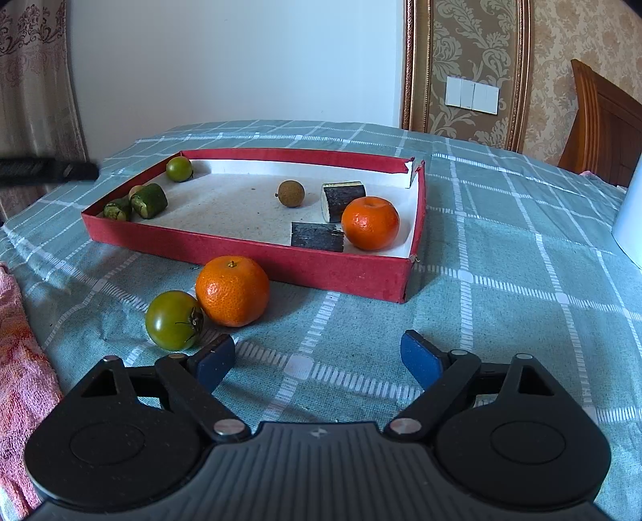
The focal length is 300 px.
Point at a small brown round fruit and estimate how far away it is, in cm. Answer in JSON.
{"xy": [291, 193], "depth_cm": 27.2}
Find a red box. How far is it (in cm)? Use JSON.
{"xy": [321, 269], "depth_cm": 17.9}
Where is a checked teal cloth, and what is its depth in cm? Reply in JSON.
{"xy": [501, 321], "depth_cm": 16.8}
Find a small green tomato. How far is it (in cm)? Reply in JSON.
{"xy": [179, 169], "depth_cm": 33.8}
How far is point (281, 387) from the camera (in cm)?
14.0
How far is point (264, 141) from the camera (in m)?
0.497
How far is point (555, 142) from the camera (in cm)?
74.3
